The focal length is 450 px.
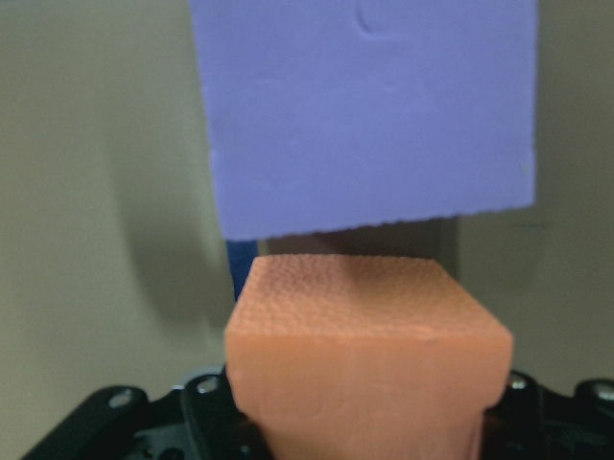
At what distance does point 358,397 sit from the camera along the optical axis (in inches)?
3.88

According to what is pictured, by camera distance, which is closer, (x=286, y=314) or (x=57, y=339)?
(x=286, y=314)

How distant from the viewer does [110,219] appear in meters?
0.15

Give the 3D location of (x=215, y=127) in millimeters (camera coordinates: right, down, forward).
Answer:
(-18, -18, 79)

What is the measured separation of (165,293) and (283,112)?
0.10 meters

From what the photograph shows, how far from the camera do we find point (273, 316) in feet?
0.34

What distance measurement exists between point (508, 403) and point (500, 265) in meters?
0.06

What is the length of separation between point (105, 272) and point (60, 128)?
4.8 cm

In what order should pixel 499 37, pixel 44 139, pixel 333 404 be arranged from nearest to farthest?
pixel 499 37
pixel 333 404
pixel 44 139

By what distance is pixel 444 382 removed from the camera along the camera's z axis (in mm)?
98

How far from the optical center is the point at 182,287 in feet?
0.50

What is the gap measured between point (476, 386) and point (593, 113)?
9.7 centimetres

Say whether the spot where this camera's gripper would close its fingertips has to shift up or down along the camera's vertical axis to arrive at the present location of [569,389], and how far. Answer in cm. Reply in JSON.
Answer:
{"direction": "down", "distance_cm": 2.1}

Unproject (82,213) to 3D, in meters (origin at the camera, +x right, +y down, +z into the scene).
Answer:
(-0.075, -0.005, 0.145)

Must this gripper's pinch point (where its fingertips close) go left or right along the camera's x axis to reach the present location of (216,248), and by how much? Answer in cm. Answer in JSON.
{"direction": "left", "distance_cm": 4.4}

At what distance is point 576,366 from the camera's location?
0.531ft

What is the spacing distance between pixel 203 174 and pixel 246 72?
0.07m

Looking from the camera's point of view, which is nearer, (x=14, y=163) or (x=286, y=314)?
(x=286, y=314)

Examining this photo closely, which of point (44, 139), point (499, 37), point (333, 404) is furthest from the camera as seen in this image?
point (44, 139)

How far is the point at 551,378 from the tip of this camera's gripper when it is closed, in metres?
0.08

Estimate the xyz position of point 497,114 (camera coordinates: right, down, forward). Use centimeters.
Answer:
(3.3, -2.0, 8.0)

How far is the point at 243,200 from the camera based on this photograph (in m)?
0.08

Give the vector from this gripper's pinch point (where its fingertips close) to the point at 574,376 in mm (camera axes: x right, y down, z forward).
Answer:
(83, 15, 4)

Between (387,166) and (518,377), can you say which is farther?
(518,377)

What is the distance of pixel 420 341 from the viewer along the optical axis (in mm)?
96

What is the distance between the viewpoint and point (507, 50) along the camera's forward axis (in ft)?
0.26

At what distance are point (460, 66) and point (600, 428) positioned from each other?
0.268 feet
